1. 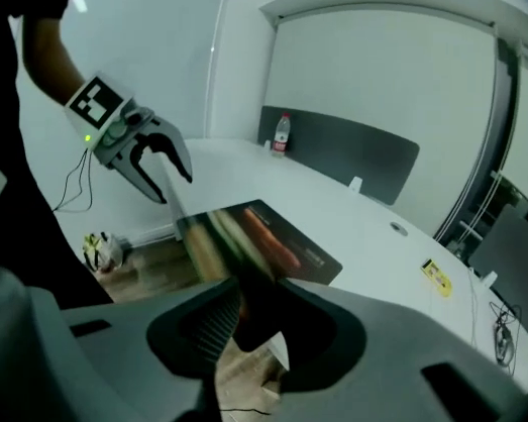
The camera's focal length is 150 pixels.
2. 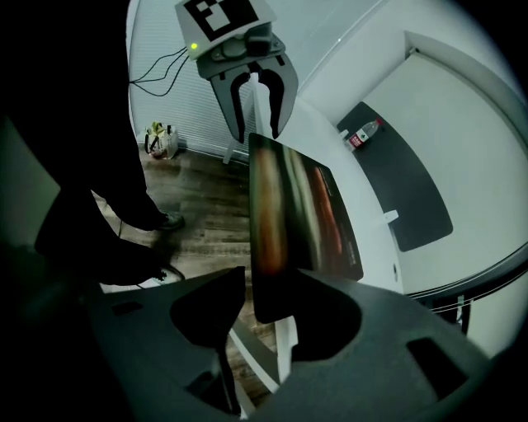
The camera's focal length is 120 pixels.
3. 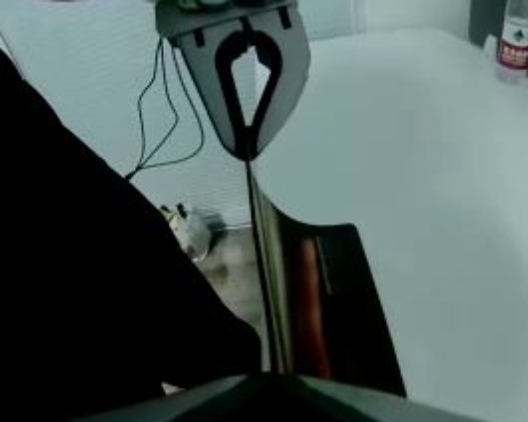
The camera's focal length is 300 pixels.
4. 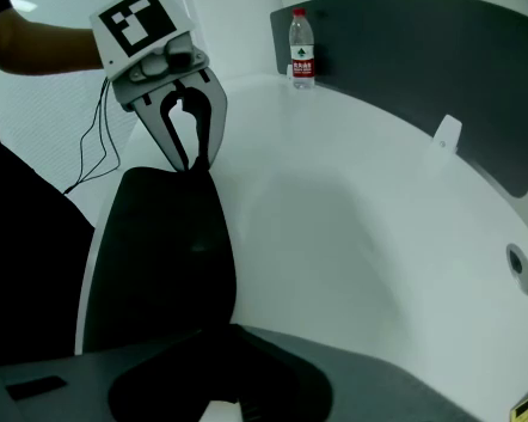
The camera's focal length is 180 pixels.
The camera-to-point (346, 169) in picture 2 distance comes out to 14.3 inches.
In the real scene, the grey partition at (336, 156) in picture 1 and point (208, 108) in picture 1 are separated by 33.0 inches, point to point.
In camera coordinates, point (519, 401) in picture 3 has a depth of 6.3 inches.
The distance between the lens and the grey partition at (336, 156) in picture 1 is 23.0 inches.
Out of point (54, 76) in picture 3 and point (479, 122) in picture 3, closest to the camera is point (479, 122) in picture 3.
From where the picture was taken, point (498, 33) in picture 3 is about 20.7 inches away.
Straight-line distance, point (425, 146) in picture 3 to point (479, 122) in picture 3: 4.9 inches.
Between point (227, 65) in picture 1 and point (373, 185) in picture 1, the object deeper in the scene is point (227, 65) in picture 1.
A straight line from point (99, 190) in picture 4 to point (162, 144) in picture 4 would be 45.3 inches long.
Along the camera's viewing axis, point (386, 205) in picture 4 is 7.0 inches out.
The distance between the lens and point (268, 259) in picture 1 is 8.8 inches.
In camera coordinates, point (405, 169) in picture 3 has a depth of 14.6 inches.
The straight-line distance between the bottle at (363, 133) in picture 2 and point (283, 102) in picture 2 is 23.8 inches.
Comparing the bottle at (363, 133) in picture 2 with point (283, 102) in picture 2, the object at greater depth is the bottle at (363, 133) in picture 2.
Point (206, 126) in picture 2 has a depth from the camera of 34.3 inches.
